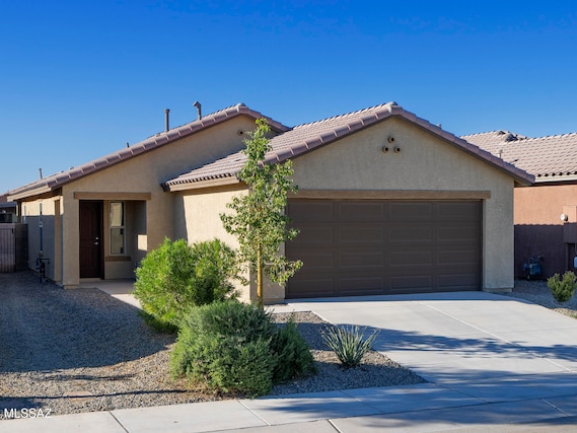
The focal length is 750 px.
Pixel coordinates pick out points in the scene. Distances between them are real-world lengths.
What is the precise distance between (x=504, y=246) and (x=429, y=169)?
2719mm

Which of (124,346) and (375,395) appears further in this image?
(124,346)

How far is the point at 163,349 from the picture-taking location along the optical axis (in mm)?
11608

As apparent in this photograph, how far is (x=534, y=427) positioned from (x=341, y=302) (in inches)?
297

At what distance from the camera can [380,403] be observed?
891 centimetres

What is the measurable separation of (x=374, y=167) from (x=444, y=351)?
5718mm

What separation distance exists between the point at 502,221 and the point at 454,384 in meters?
8.60

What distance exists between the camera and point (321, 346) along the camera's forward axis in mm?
11774

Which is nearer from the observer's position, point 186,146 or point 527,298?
point 527,298

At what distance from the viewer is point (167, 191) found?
1973 cm

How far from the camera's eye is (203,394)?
9210mm

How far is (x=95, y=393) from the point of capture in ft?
30.3

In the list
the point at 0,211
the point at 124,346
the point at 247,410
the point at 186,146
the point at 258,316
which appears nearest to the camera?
the point at 247,410

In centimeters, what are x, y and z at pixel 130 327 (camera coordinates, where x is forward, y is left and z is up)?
(1339, 283, -198)

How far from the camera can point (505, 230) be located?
1771 centimetres

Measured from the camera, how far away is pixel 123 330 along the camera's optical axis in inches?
522

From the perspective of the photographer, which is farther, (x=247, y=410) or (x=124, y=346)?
(x=124, y=346)

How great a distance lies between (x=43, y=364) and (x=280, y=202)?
168 inches

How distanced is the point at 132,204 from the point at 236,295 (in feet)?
30.3

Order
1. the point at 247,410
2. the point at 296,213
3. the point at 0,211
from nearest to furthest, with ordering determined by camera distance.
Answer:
the point at 247,410
the point at 296,213
the point at 0,211

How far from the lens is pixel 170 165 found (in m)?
20.1

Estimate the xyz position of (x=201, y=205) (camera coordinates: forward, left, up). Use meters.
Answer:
(17.94, 2.09, 0.27)

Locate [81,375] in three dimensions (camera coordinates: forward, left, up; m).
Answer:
(10.33, 2.86, -2.20)
